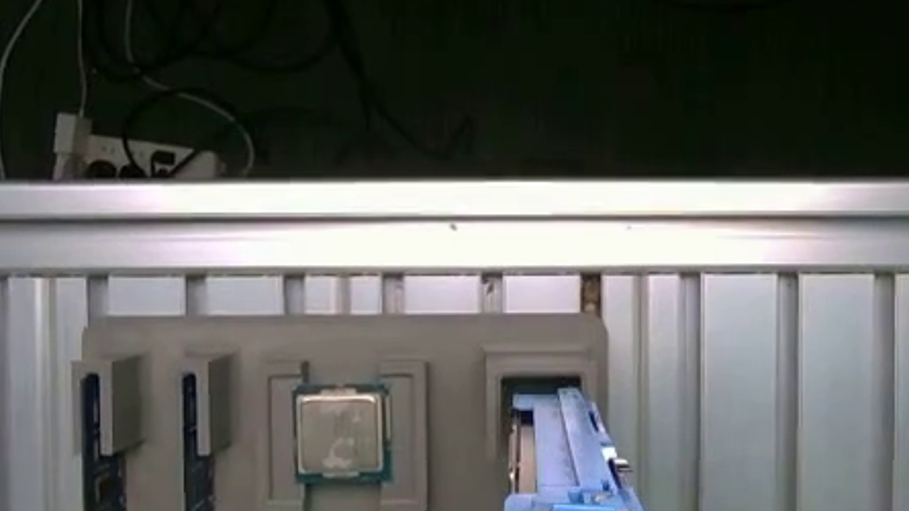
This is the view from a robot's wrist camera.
1. If the power strip were nudged slightly leftward in the image, would it get farther sideways from the square processor chip at 340,432?
Yes
2. If paint floods the photo upward from the bottom, does the power strip stay clear of it longer than the square processor chip at 340,432?
Yes
3. With the camera turned upside down around its lens axis, which side of the square processor chip at 340,432 would the power strip be on, left or right?
Right
4. Suppose someone stood far beyond both objects, looking straight back toward the camera. Which would be farther from them, the square processor chip at 340,432 or the power strip?
The square processor chip
5. Would the power strip need a longer hook than the square processor chip at 340,432 to pull it in to the camera?
Yes
